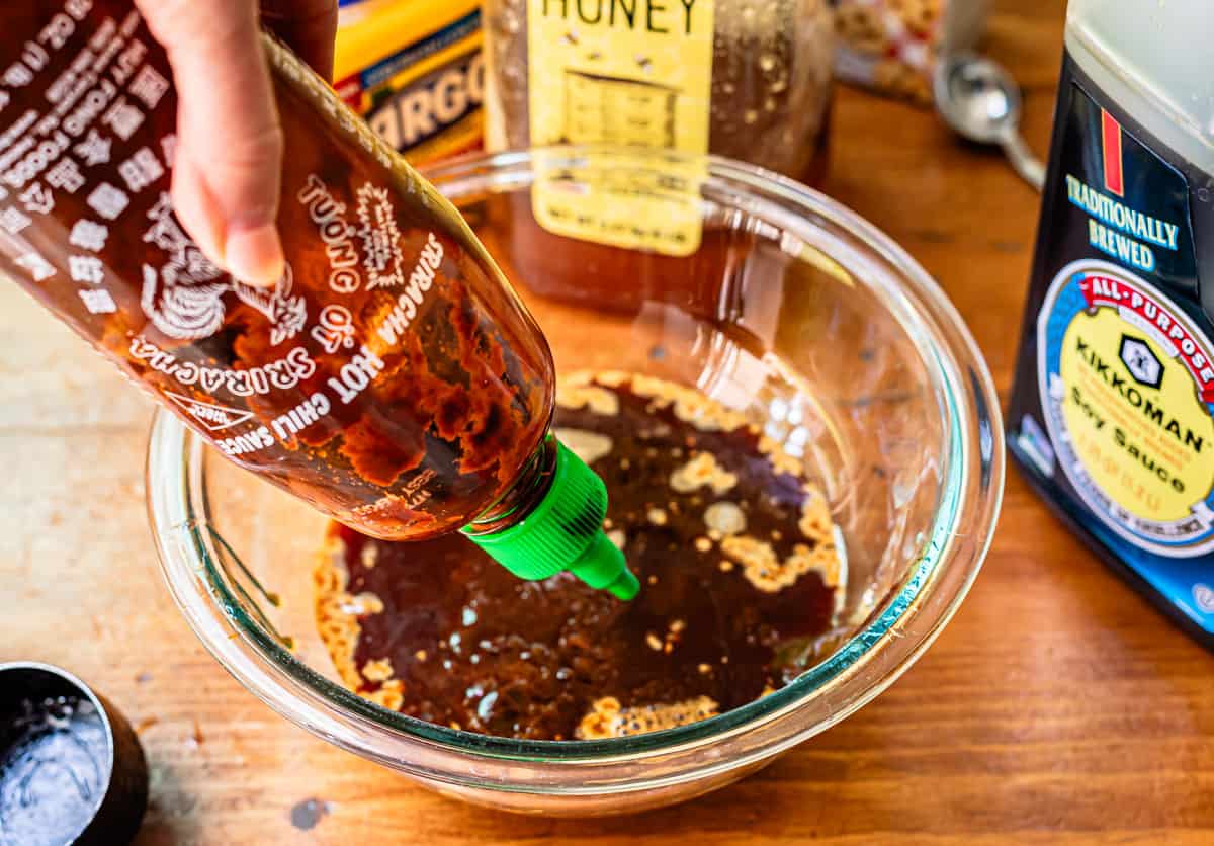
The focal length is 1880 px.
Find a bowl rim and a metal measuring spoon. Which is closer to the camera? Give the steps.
Bowl rim: pixel (875, 639), depth: about 41.0 cm
Metal measuring spoon: pixel (984, 108), depth: about 60.3 cm
Compare the depths: 41.0 < 60.3
Closer to the camera: bowl rim
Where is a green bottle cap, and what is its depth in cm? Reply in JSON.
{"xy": [565, 534], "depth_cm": 42.5}
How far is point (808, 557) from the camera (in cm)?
48.9
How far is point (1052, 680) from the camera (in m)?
0.468
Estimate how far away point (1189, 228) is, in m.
0.410
